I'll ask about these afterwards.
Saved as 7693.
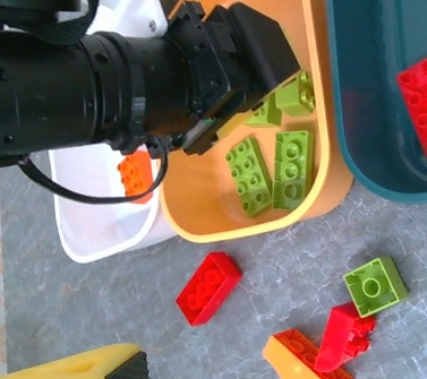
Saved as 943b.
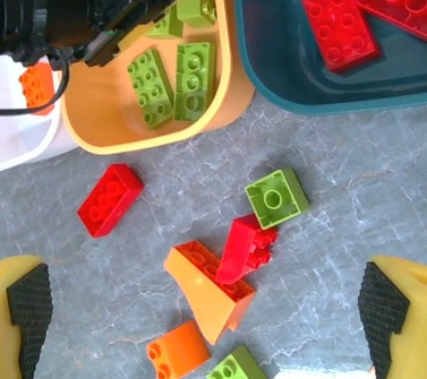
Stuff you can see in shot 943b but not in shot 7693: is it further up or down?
down
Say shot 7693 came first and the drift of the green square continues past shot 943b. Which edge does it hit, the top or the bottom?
the top
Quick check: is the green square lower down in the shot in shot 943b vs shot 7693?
no
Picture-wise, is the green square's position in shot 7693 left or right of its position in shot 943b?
right
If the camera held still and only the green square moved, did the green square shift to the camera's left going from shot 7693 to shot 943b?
yes
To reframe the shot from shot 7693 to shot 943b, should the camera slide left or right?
right
